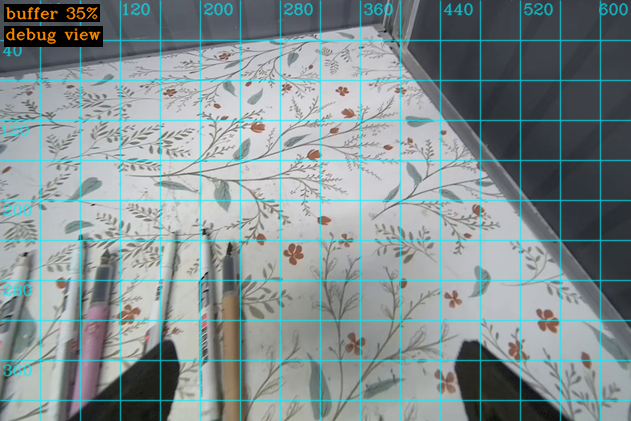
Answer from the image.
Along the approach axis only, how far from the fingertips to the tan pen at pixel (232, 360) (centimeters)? 5.9 centimetres.
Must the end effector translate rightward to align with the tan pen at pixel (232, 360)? No.
